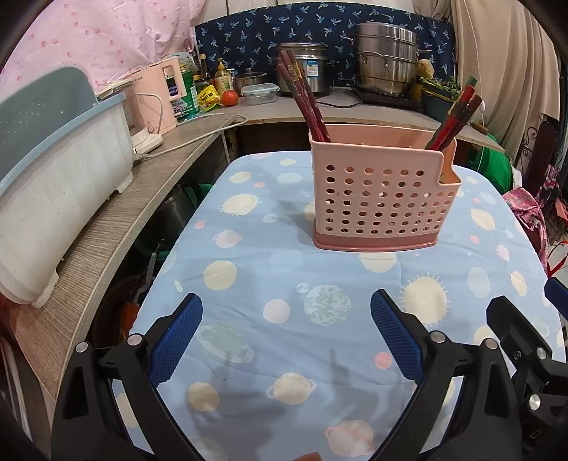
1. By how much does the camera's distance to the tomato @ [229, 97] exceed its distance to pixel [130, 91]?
About 15.6 in.
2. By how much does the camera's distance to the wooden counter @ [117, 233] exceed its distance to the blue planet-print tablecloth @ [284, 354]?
About 2.2 in.
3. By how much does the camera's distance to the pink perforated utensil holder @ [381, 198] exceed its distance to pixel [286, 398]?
About 2.2 in.
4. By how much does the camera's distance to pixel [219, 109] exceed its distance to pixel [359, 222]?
About 21.6 in.
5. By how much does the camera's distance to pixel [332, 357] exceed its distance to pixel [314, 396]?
About 1.0 in.
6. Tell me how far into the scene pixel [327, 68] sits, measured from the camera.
About 29.6 in.
